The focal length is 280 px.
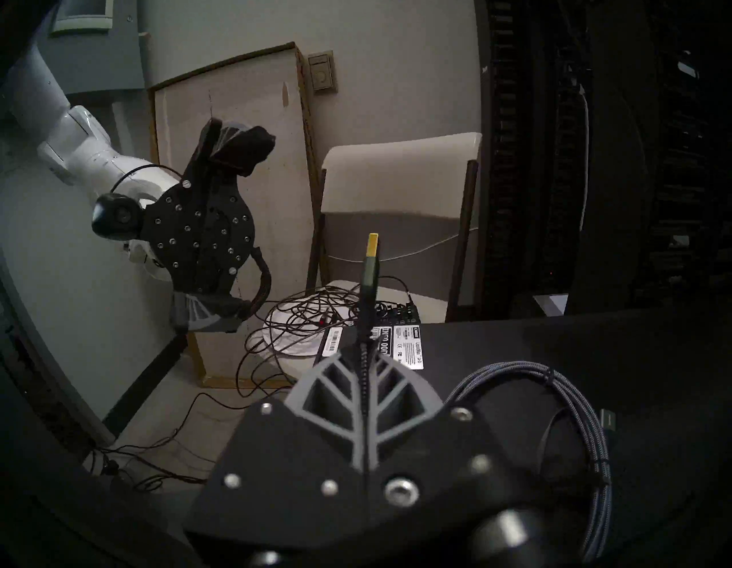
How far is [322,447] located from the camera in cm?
6.3

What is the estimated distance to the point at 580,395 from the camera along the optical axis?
8.07 inches

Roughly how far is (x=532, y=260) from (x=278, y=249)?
943mm

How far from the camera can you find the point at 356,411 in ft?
0.260

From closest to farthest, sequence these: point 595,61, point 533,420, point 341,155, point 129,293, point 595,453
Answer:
point 595,453 < point 533,420 < point 595,61 < point 341,155 < point 129,293

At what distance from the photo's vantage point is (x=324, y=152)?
1005 millimetres

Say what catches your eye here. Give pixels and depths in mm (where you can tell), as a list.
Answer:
- plug (371, 262): 119 mm
- cable (581, 419)

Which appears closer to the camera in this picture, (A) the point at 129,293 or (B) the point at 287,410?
(B) the point at 287,410

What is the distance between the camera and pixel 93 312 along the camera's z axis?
2.963 feet

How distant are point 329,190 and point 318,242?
166 mm

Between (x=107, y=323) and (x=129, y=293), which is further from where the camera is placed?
(x=129, y=293)

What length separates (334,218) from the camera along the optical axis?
1126mm

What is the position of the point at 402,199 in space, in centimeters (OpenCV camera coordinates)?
(11.5, -22.1, 77.8)

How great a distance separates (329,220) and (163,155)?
0.698 meters

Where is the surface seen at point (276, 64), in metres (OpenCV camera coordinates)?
(-0.283, -0.701, 0.829)

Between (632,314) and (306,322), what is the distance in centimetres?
62.9

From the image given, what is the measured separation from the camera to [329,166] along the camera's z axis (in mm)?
865

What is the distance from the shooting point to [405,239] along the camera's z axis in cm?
114.8
